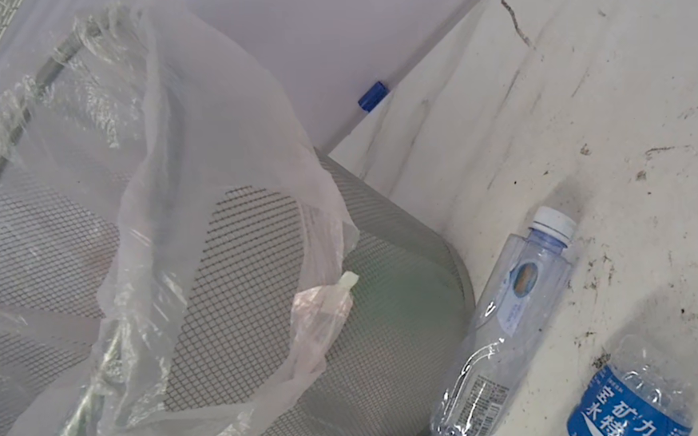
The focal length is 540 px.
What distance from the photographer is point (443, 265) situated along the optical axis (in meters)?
0.45

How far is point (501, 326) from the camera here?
0.38 m

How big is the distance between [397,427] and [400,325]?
3.65 inches

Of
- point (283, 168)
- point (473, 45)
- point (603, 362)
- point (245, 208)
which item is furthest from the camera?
point (473, 45)

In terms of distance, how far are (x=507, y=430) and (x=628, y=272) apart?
0.496 feet

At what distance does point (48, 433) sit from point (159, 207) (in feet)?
0.35

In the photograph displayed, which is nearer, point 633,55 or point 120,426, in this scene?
point 120,426

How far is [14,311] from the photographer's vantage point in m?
0.44

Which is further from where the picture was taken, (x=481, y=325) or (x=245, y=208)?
(x=481, y=325)

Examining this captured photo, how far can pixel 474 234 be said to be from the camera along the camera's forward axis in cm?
48.1

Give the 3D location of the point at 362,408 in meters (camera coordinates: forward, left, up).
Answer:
(0.373, -0.011, -0.125)

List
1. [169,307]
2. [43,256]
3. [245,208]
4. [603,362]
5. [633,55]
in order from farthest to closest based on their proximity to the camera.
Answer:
[43,256], [633,55], [603,362], [245,208], [169,307]

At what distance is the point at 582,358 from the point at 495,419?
79mm

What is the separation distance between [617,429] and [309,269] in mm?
197

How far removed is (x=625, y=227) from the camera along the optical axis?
376 mm

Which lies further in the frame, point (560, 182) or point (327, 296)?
point (560, 182)

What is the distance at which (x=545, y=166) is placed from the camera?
0.45m

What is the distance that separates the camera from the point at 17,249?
1.499 ft

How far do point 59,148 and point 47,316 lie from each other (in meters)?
0.11

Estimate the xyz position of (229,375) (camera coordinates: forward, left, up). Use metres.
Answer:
(0.270, 0.053, -0.071)

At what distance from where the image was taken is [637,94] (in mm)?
404

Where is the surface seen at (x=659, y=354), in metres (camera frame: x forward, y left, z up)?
(0.326, -0.213, -0.086)

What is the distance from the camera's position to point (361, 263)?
13.95 inches
